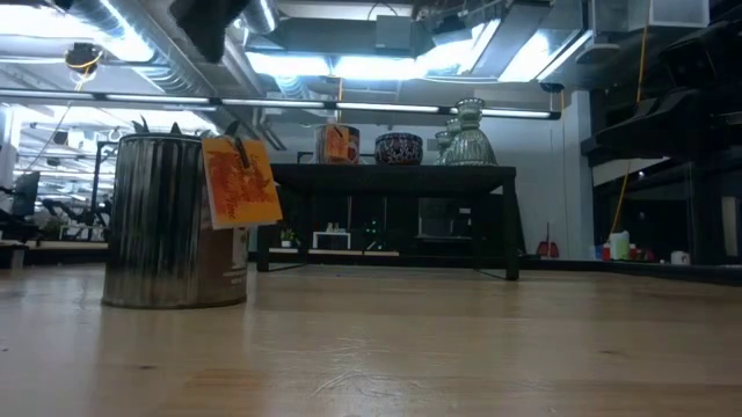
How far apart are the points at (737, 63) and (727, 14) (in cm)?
8.8
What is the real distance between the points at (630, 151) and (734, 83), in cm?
9.2
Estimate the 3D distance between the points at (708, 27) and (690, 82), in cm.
4.9
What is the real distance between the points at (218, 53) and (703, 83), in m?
0.418
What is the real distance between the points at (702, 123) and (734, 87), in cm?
4.8
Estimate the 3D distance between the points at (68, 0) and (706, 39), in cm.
45.4
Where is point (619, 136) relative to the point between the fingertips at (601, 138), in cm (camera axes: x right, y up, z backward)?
1.2, 0.1, 0.8
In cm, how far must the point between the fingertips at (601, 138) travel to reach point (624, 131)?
1.9
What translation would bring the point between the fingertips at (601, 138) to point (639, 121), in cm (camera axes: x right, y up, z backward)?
2.7, 1.3, 1.3
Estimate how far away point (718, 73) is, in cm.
33.2
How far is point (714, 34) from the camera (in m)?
0.327
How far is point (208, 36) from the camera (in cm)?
22.9
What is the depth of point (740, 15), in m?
0.360
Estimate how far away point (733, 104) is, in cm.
31.1
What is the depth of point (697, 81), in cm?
35.4
